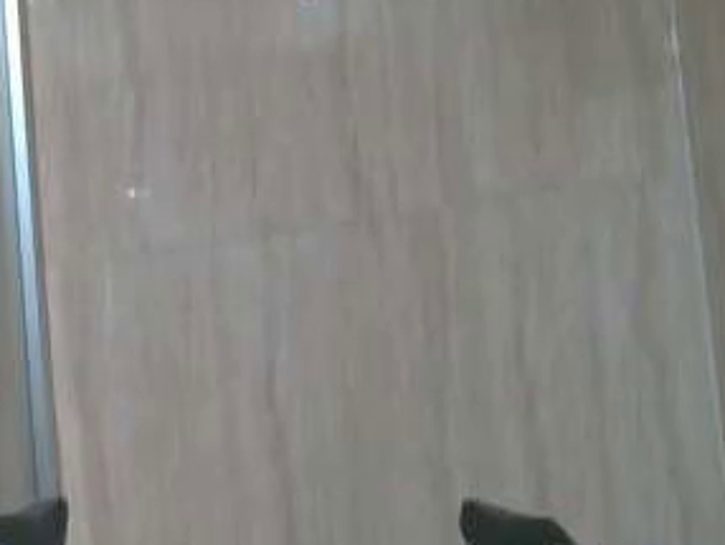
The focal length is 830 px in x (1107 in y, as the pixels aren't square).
Operator: What depth would a depth sensor at the camera report for pixel (673,455) (metres)? Answer in JSON.
Robot: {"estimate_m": 1.38}
Operator: What is the depth value of pixel (673,409) (metres)? Answer in JSON.
Robot: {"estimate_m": 1.38}
Operator: How far is pixel (226,95) from me, looking through this camera (metres)? Answer in JSON.
Robot: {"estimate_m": 1.30}
Operator: Please report the distance between the lens and pixel (482,434). I need it in metres. Answer in JSON.
Robot: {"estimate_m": 1.34}
Operator: Estimate how far from the lens pixel (716,171) is. I need it in metres. Answer in JSON.
Robot: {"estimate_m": 1.35}
Operator: Depth to pixel (678,460), please. I need it in metres. Answer in JSON.
Robot: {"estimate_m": 1.38}
Operator: What's the depth to pixel (171,196) (metres)? Answer in JSON.
Robot: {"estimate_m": 1.29}
Operator: Distance from pixel (171,196) to pixel (226,95) (metres)? Answer in JSON.
Robot: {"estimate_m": 0.15}
